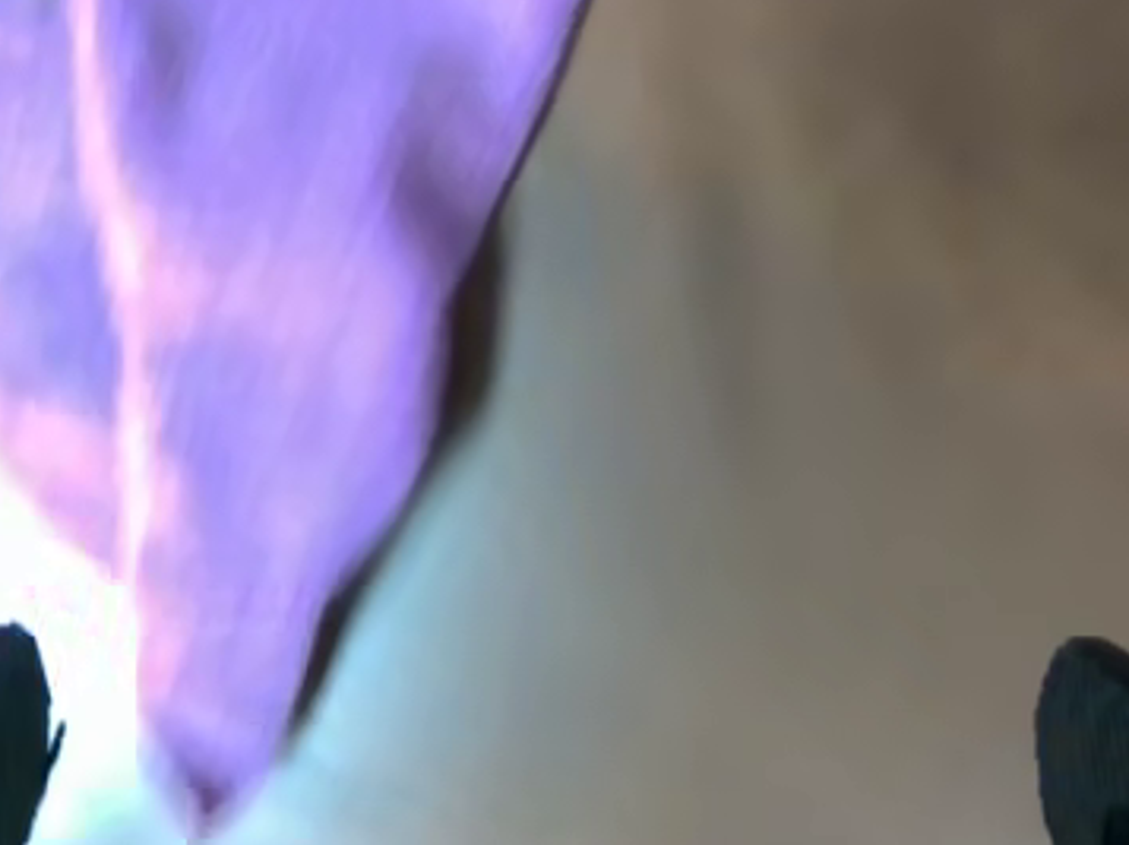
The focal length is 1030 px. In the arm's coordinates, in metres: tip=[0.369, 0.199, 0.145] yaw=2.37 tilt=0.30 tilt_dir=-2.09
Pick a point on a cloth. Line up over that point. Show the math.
Cloth: at (166, 156)
Spot straight below the gripper: (583, 399)
Offset right in the image: about -0.100 m
Offset up in the image: about 0.057 m
Image right, in the arm's axes = (cos(yaw), sin(yaw)) = (cos(2.37), sin(2.37)) = (-0.717, 0.697)
Image up, in the arm's axes = (-sin(yaw), cos(yaw)) = (-0.697, -0.717)
Move = offset right * image right + offset up * image up = -0.100 * (-0.717, 0.697) + 0.057 * (-0.697, -0.717) = (0.032, -0.111) m
New position = tip + move = (0.369, 0.199) + (0.032, -0.111) = (0.401, 0.088) m
Distance to move = sqrt(0.032^2 + (-0.111)^2) = 0.116 m
Already lined up (within 0.02 m)? 0.116 >= 0.02, so no
